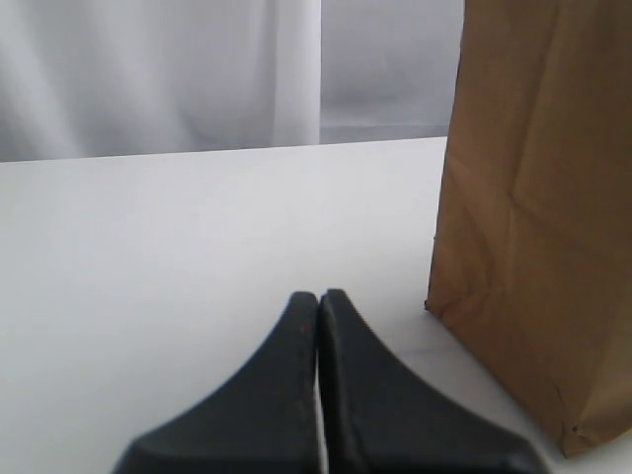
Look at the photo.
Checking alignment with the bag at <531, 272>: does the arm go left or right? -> right
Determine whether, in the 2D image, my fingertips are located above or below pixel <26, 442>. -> above
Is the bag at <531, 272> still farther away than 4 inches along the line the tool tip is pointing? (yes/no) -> yes
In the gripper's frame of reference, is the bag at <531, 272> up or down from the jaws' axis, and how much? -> down: 2.0 inches
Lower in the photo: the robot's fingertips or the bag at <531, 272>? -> the robot's fingertips
